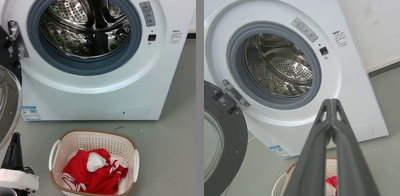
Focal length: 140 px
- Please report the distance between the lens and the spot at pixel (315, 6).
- 0.369 m
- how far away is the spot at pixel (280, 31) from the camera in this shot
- 0.450 m
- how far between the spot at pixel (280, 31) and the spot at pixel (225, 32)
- 0.185 m
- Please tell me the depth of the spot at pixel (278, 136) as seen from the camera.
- 0.745 m
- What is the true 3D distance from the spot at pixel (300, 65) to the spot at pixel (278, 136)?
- 0.448 m
